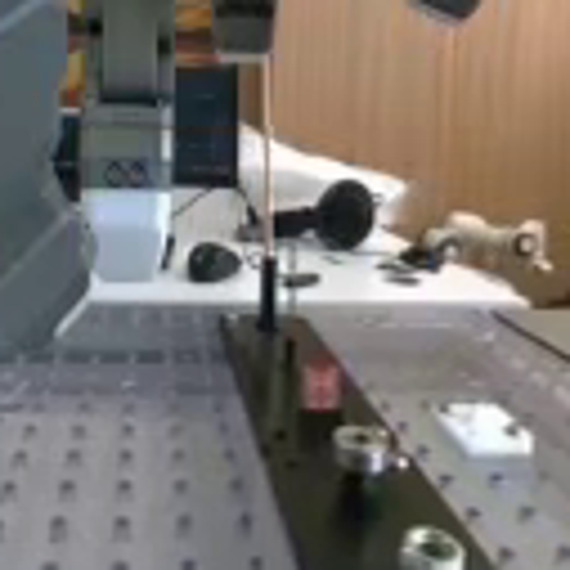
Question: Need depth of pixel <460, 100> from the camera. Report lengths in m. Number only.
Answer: 2.86

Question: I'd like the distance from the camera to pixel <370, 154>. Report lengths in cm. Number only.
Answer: 277

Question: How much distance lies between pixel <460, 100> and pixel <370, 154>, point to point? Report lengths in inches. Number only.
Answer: 19

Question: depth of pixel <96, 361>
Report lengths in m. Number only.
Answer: 0.40

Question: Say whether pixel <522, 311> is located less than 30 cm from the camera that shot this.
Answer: No.

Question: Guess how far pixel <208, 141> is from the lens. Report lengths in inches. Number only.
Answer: 44

